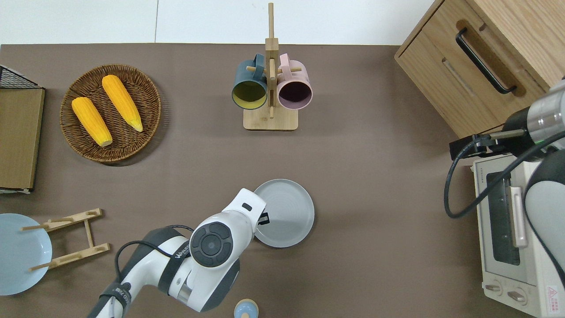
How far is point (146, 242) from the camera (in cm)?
53.0
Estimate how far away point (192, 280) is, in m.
0.504
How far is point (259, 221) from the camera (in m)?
0.741
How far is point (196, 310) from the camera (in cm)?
52.3
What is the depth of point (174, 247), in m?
0.538
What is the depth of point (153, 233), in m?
0.548
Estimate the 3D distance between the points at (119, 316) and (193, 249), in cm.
13.8
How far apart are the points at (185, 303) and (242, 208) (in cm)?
19.9
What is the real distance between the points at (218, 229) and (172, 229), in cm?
13.5
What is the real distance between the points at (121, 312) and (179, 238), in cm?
14.3
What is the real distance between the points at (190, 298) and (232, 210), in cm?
17.6
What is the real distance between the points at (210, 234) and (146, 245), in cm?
12.7
